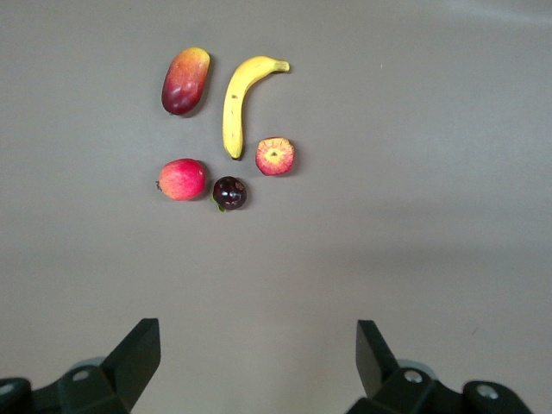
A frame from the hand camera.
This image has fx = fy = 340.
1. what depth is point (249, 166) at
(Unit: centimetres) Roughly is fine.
62
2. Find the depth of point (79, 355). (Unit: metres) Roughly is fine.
0.69
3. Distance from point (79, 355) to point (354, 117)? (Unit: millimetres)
726
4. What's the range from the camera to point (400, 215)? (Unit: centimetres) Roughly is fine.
62
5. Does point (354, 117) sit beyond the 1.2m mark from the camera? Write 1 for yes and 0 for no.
0
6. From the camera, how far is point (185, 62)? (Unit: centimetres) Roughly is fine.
56
